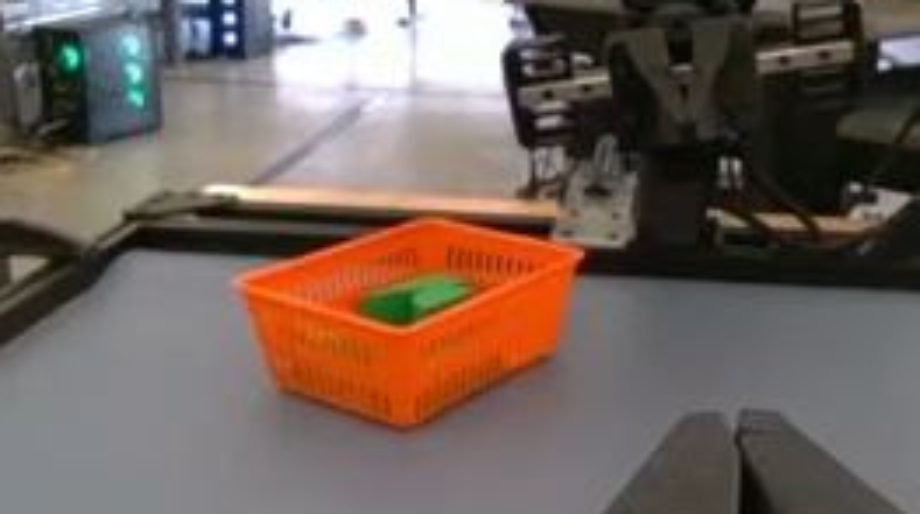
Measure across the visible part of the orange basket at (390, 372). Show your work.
True size ≈ 16.3 cm
Edge pixels: (269, 369), (575, 271)
Size in pixels = √((575 - 269)² + (369 - 271)²) = 321 px
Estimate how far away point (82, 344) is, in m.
0.61
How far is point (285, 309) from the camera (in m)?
0.54
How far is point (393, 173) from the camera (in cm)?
368.3
